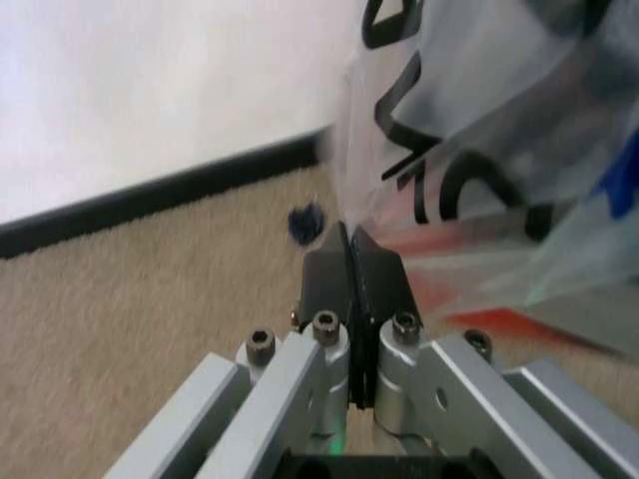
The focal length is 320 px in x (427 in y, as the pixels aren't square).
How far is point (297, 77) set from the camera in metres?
0.451

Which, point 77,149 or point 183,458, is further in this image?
point 77,149

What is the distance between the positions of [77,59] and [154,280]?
23.0 centimetres

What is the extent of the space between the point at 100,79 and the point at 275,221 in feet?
0.862

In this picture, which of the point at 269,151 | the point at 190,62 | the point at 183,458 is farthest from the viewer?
the point at 269,151

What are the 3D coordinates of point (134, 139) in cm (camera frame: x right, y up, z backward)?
(-25.3, 10.7, -44.3)

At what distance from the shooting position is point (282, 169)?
0.544 m

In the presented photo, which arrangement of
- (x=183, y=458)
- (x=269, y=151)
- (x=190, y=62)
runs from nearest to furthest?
1. (x=183, y=458)
2. (x=190, y=62)
3. (x=269, y=151)

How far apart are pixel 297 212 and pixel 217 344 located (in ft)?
0.634

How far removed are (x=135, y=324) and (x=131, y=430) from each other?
0.107 meters

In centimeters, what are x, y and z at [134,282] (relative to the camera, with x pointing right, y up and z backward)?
(-27.0, -4.5, -47.5)

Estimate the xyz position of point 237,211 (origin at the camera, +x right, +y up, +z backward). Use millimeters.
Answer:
(-130, 38, -525)

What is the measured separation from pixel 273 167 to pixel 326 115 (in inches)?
4.32

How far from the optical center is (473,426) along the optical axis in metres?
0.067

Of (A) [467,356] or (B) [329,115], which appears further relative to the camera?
(B) [329,115]

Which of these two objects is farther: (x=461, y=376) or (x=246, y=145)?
(x=246, y=145)

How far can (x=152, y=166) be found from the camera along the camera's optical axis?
47.9cm

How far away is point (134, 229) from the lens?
518 millimetres

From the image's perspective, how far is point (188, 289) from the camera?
0.465m

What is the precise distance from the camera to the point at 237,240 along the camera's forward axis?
0.499 m

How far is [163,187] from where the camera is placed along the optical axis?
0.504 meters

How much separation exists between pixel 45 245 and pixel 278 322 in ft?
1.295

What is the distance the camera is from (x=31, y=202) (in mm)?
461
